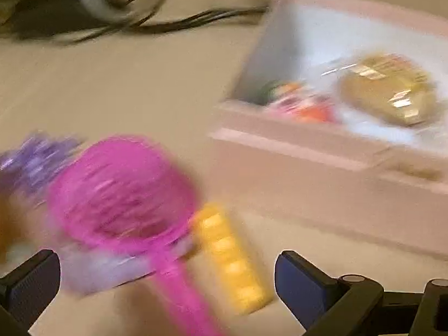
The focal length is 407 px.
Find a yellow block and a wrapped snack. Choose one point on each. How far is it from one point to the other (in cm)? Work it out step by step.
Yellow block: at (230, 264), depth ≈ 20.5 cm
Wrapped snack: at (386, 89), depth ≈ 26.8 cm
Gap across the image ≈ 16.8 cm
Depth gap = 26.8 − 20.5 = 6.3 cm
Distance = √(gap across the image² + depth gap²) = √(16.8² + 6.3²) = 17.9 cm
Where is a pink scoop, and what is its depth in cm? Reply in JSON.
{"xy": [122, 199], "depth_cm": 21.4}
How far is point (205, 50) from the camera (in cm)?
37.4
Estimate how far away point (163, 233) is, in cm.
21.6
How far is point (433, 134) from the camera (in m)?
0.267
